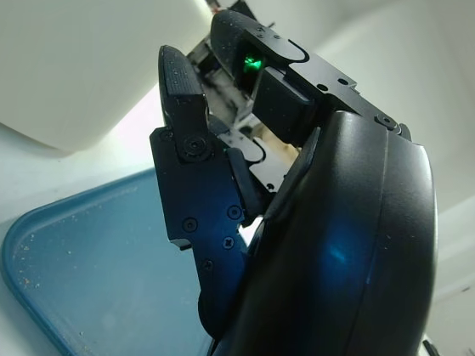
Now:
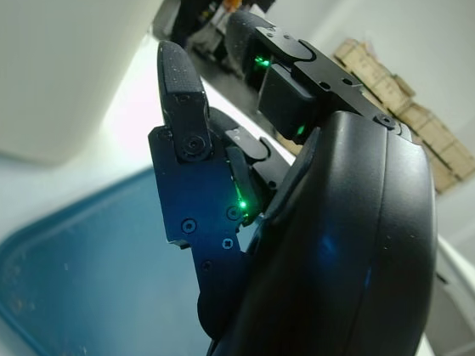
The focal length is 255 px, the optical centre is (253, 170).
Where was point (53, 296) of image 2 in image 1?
[56, 279]
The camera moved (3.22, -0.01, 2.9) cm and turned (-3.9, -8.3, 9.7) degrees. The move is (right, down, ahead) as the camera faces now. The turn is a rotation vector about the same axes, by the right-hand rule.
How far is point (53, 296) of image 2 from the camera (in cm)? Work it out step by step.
Match in image 1: (56, 279)
Lens distortion: small
With the camera's turn undone = (56, 279) rotated by (3.9, 8.3, -9.7) degrees = (130, 276)
Shift in x = 130 - 53 = 77 px
Pixels from centre = 130 - 253 = -123 px
Depth = (focal length * move right - pixels from centre * move ahead) / shift = (255 * 3.22 - (-123) * 2.9) / 77 = (821.1 - (-356.7)) / 77 = 1177.8 / 77 = 15.3 cm
